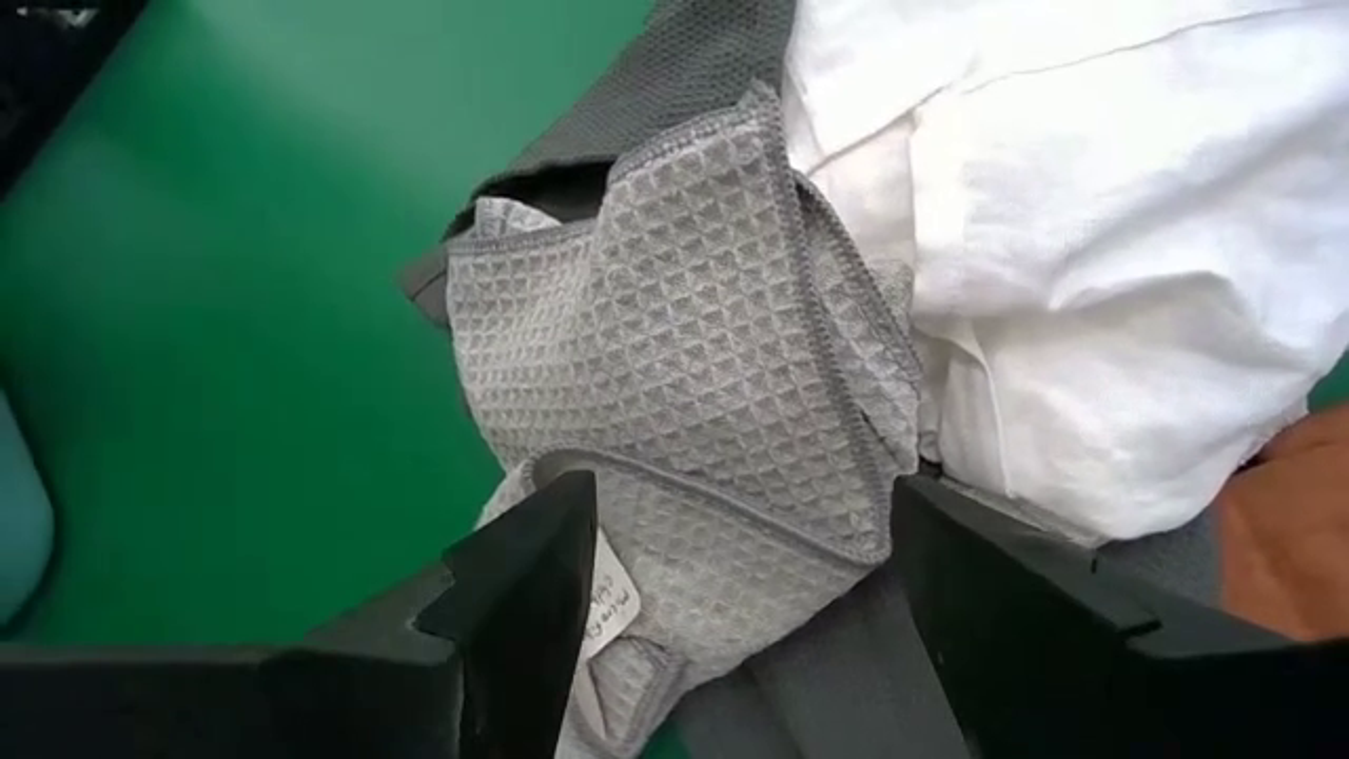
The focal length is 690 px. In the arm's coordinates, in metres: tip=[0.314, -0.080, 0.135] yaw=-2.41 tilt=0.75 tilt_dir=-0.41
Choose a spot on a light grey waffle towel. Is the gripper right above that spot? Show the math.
Light grey waffle towel: at (686, 351)
Going straight down, the gripper lands at: (837, 543)
Offset right in the picture: about -0.033 m
Offset up in the picture: about 0.050 m
Picture right, in the arm's axes = (cos(yaw), sin(yaw)) = (cos(-2.41), sin(-2.41)) = (-0.744, -0.668)
Picture up, in the arm's axes = (-sin(yaw), cos(yaw)) = (0.668, -0.744)
Move = offset right * picture right + offset up * picture up = -0.033 * (-0.744, -0.668) + 0.050 * (0.668, -0.744) = (0.058, -0.015) m
New position = tip + move = (0.314, -0.080) + (0.058, -0.015) = (0.372, -0.095) m
Distance to move = sqrt(0.058^2 + (-0.015)^2) = 0.060 m
Lined up (within 0.02 m)? 0.060 >= 0.02, so no
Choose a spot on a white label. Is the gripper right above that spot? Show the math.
White label: at (616, 601)
Going straight down, the gripper lands at: (837, 543)
Offset right in the picture: about -0.071 m
Offset up in the picture: about -0.015 m
Picture right, in the arm's axes = (cos(yaw), sin(yaw)) = (cos(-2.41), sin(-2.41)) = (-0.744, -0.668)
Picture up, in the arm's axes = (-sin(yaw), cos(yaw)) = (0.668, -0.744)
Move = offset right * picture right + offset up * picture up = -0.071 * (-0.744, -0.668) + (-0.015) * (0.668, -0.744) = (0.043, 0.059) m
New position = tip + move = (0.314, -0.080) + (0.043, 0.059) = (0.357, -0.021) m
Distance to move = sqrt(0.043^2 + 0.059^2) = 0.073 m
Lined up (within 0.02 m)? 0.073 >= 0.02, so no
